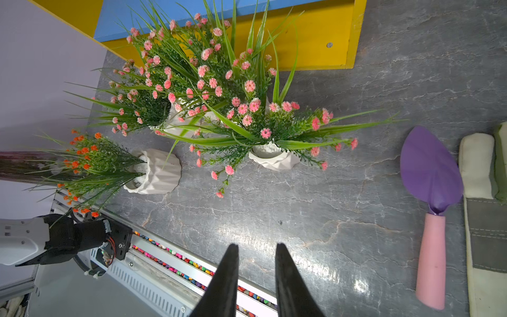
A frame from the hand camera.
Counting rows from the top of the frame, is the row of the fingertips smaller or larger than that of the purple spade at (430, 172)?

Larger

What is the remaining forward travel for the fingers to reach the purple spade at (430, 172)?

13.0 cm

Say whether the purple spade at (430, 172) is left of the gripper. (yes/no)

No

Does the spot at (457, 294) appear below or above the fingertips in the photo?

Below

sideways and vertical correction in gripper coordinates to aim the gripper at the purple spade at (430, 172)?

22.0 cm right, 3.1 cm down

